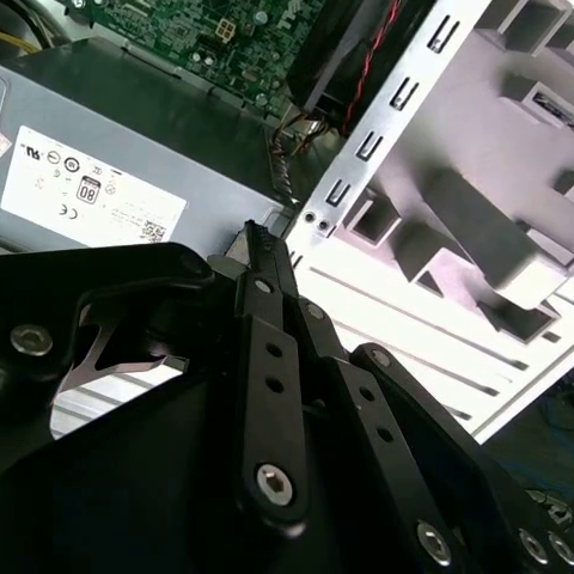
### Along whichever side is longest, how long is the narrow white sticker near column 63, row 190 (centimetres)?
7.7 centimetres

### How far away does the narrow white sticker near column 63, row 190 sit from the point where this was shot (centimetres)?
21.4 centimetres

